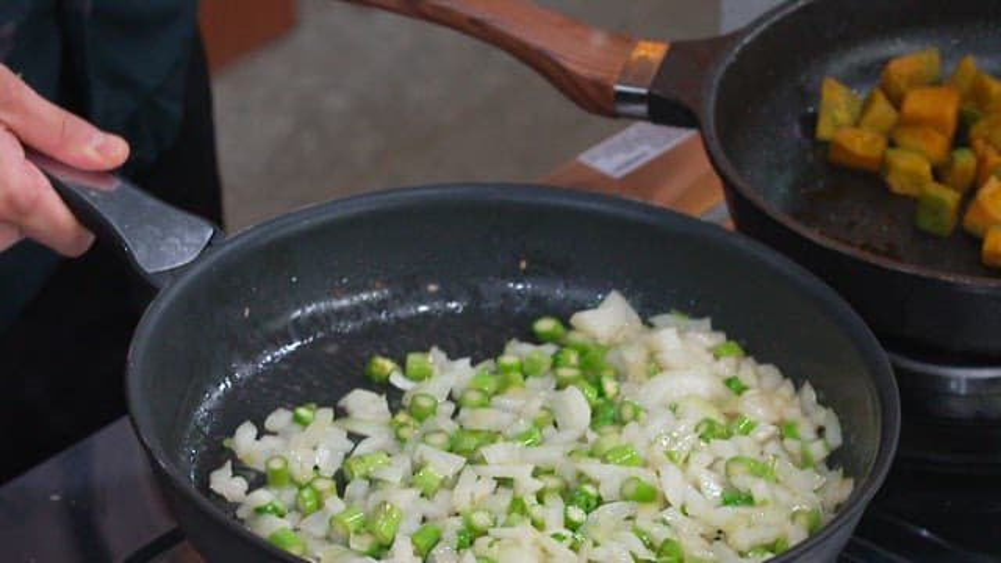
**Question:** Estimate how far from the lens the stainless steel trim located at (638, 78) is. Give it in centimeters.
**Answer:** ~96.3 centimeters

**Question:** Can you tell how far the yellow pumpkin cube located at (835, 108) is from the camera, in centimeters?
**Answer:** ~100.2 centimeters

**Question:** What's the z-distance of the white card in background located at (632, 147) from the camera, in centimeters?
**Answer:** ~107.6 centimeters

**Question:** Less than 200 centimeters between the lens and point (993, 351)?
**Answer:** yes

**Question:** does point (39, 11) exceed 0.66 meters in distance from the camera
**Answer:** yes

